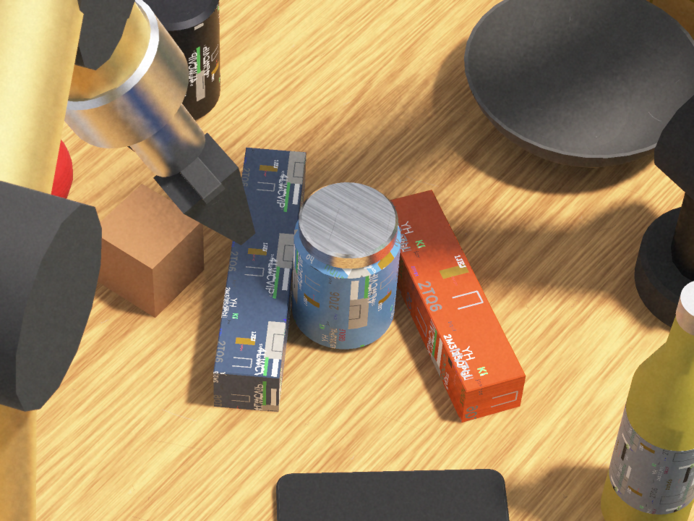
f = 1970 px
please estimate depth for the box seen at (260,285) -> about 1.40 m
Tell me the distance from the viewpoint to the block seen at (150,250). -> about 1.40 m
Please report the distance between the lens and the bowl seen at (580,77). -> about 1.59 m
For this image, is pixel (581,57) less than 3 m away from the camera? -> yes
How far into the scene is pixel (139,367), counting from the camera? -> about 1.40 m
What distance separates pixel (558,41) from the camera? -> about 1.60 m
